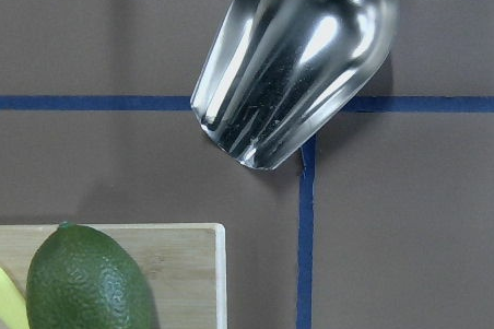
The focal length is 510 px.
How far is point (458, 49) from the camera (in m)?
0.325
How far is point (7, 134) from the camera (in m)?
0.353
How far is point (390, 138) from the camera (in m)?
0.330
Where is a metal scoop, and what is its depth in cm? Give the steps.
Position in the image: (306, 34)
Endpoints: (229, 7), (374, 74)
Size in the image = √((374 - 229)² + (74 - 7)²) = 160 px
Physical size ≈ 9.6 cm
Depth = focal length · physical size / size in the image = 510 · 9.6 / 160 = 30.6 cm
